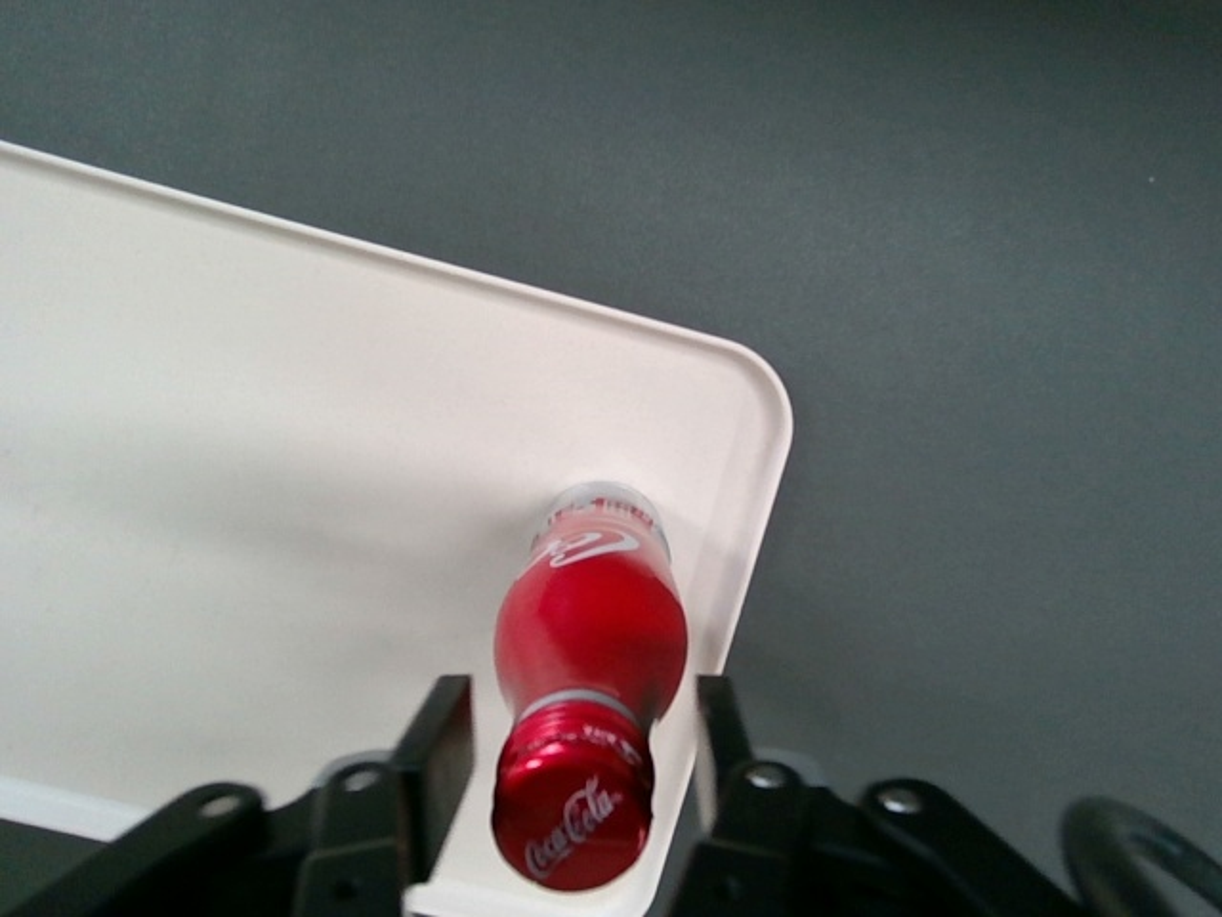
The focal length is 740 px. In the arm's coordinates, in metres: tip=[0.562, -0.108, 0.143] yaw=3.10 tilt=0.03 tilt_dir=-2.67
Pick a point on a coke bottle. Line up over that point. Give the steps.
Coke bottle: pixel (583, 717)
Where the gripper would land: (573, 712)
Offset right in the image ≈ 0.003 m
Offset up in the image ≈ 0.007 m
Image right, in the arm's axes = (cos(yaw), sin(yaw)) = (cos(3.10), sin(3.10)) = (-0.999, 0.042)
Image up, in the arm's axes = (-sin(yaw), cos(yaw)) = (-0.042, -0.999)
Move = offset right × image right + offset up × image up = 0.003 × (-0.999, 0.042) + 0.007 × (-0.042, -0.999) = (-0.003, -0.007) m
Goal = tip + move = (0.562, -0.108) + (-0.003, -0.007) = (0.559, -0.115) m
Distance to move = √((-0.003)² + (-0.007)²) = 0.008 m
Lined up before the move (within 0.02 m)? 0.008 < 0.02, so yes
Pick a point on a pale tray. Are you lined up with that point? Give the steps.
Pale tray: pixel (287, 480)
Where the gripper would land: (573, 712)
Offset right in the image ≈ -0.118 m
Offset up in the image ≈ 0.032 m
Image right, in the arm's axes = (cos(yaw), sin(yaw)) = (cos(3.10), sin(3.10)) = (-0.999, 0.042)
Image up, in the arm's axes = (-sin(yaw), cos(yaw)) = (-0.042, -0.999)
Move = offset right × image right + offset up × image up = -0.118 × (-0.999, 0.042) + 0.032 × (-0.042, -0.999) = (0.117, -0.037) m
Goal = tip + move = (0.562, -0.108) + (0.117, -0.037) = (0.679, -0.145) m
Distance to move = √(0.117² + (-0.037)²) = 0.123 m
Lined up (within 0.02 m)? 0.123 ≥ 0.02, so no
